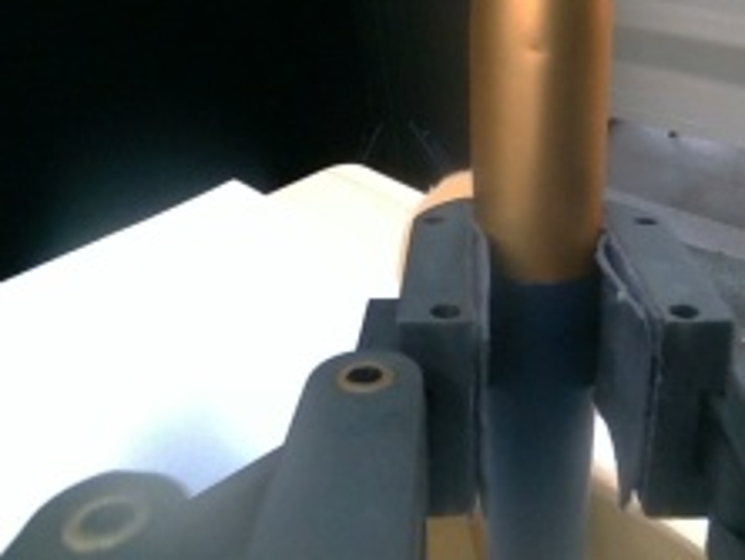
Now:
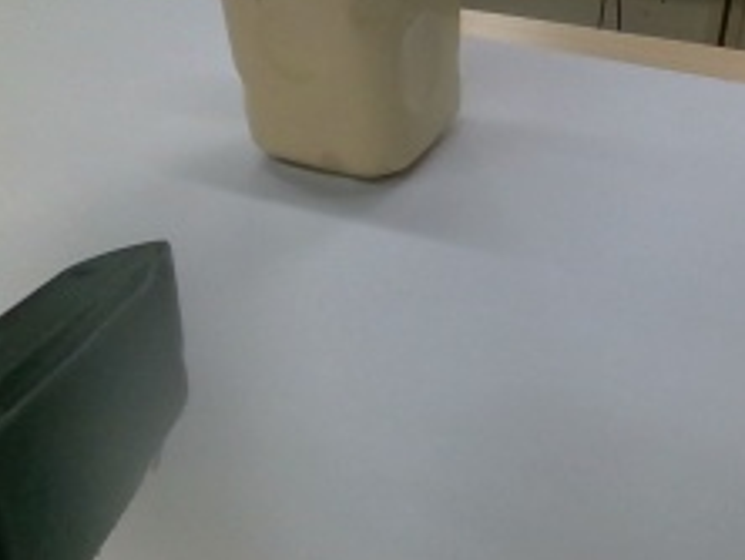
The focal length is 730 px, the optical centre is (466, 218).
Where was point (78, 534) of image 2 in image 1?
on the gripper
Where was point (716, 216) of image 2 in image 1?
out of view
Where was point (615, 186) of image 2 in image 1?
out of view
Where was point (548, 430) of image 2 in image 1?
out of view
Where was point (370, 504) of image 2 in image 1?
out of view
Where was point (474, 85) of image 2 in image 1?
out of view
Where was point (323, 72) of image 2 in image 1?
out of view
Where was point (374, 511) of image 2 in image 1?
out of view
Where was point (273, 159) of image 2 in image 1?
out of view
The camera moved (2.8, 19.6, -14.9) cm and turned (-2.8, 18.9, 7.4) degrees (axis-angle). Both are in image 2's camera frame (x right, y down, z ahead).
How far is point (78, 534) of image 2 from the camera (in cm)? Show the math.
Same point in image 1: it moves with the camera, so can't triangulate
Estimated depth ≈ 6.8 cm
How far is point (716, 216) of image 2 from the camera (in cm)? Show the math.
Same point in image 1: out of view, so can't triangulate
Estimated depth ≈ 28.9 cm
